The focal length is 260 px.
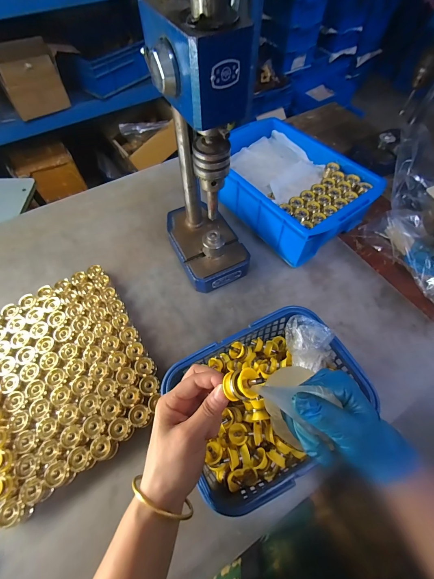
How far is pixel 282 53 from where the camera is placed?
1417 millimetres

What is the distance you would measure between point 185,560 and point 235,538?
7.1 cm

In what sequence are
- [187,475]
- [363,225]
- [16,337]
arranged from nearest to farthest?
[187,475]
[16,337]
[363,225]

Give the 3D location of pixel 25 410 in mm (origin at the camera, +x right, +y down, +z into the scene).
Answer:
(-293, 185, 402)

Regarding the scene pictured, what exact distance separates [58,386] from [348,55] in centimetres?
235.0

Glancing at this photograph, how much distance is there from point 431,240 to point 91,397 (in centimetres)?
67.9

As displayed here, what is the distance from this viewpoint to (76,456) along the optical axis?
0.371 m

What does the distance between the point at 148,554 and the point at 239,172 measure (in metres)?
0.641

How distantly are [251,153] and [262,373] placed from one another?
52.9 centimetres

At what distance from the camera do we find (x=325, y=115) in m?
0.907

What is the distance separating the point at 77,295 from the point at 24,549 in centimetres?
36.0

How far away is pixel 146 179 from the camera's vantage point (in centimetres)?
68.6

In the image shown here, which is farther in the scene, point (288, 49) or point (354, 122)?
point (288, 49)

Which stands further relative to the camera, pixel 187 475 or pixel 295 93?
pixel 295 93

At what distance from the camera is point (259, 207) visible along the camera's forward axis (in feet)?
1.766

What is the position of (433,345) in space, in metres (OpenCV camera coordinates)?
(0.389, 0.100, 0.473)

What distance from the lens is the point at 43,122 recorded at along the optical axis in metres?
0.931

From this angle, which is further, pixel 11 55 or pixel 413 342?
pixel 11 55

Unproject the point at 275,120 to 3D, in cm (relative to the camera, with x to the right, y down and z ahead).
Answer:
(14.6, -42.1, 65.5)

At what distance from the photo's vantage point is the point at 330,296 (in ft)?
1.705

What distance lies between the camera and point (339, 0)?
1443 mm

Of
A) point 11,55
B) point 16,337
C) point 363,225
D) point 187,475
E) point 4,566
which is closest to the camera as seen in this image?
point 187,475

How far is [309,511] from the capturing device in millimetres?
375
